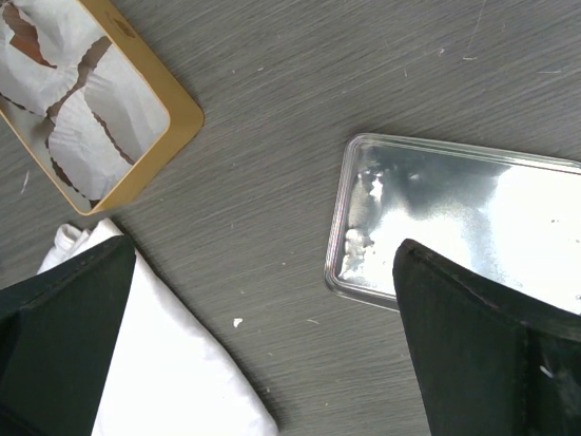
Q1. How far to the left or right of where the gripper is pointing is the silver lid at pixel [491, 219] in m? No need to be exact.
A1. It comes to 0.15m to the right.

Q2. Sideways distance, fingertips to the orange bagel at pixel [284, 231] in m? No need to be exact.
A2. This image doesn't seem to have an orange bagel in it.

